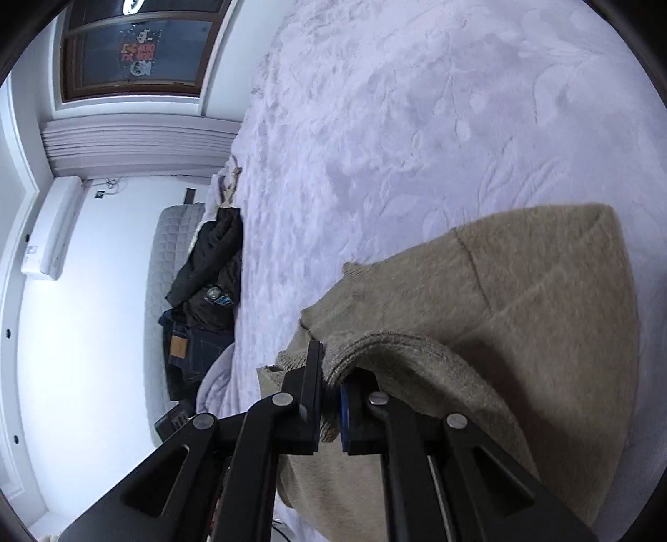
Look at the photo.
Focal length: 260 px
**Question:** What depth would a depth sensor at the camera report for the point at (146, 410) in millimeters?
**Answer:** 1145

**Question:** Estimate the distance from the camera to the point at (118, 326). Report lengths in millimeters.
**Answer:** 1282

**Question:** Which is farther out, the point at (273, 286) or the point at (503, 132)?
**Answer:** point at (273, 286)

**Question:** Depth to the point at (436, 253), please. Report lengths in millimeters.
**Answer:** 139

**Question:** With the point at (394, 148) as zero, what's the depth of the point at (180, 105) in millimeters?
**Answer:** 1135

